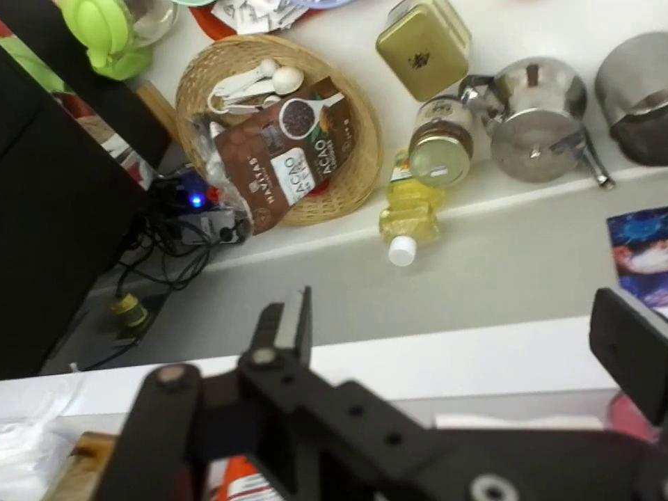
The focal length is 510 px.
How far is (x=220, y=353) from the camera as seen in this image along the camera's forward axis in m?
0.70

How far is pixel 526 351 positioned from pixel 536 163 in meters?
0.38

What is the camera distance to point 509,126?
539 mm

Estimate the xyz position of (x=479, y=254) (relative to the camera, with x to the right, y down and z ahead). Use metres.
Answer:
(0.172, 0.004, 0.600)

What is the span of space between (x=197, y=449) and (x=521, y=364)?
0.18 meters

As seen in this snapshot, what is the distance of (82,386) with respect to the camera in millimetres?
406

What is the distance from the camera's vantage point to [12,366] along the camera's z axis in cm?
52.6

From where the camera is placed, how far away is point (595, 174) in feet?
1.92

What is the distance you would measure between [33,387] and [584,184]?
60.5cm

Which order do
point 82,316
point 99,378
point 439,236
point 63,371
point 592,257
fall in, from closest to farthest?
point 99,378, point 592,257, point 439,236, point 63,371, point 82,316

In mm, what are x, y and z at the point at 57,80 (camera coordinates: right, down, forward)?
(-330, -204, 622)

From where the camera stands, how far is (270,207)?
66.6 cm

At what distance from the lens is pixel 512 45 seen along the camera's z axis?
23.50 inches

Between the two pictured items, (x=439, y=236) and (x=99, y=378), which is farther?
(x=439, y=236)

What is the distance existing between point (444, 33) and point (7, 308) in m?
0.53

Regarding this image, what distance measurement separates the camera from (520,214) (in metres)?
0.61

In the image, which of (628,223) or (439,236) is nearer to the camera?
(628,223)

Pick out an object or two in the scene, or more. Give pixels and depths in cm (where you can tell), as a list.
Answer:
- orange packet (248, 481)
- bottom shelf (449, 362): 25.7 cm
